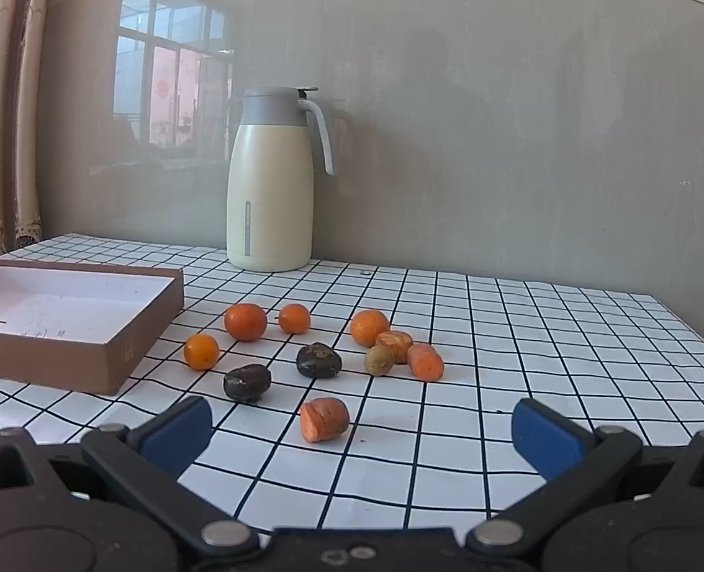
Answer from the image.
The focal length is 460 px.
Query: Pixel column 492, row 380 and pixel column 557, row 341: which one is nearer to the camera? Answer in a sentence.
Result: Between pixel column 492, row 380 and pixel column 557, row 341, the lens is nearest to pixel column 492, row 380.
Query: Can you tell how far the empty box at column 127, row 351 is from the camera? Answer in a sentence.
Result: The distance between the camera and the empty box at column 127, row 351 comes out to 36.9 centimetres.
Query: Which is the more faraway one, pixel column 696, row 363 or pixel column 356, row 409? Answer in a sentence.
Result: Of pixel column 696, row 363 and pixel column 356, row 409, the one sitting further away is pixel column 696, row 363.
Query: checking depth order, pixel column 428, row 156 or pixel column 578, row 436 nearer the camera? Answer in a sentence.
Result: Pixel column 428, row 156 and pixel column 578, row 436 differ in depth, and the closer of them is pixel column 578, row 436.
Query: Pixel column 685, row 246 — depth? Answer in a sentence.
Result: Pixel column 685, row 246 has a depth from the camera of 65.4 centimetres.
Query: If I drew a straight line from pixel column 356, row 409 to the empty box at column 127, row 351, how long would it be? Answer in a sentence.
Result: As the crow flies, pixel column 356, row 409 to the empty box at column 127, row 351 is 20.4 centimetres.
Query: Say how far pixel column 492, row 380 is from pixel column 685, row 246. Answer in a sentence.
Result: A straight line from pixel column 492, row 380 to pixel column 685, row 246 would be 53.6 centimetres long.
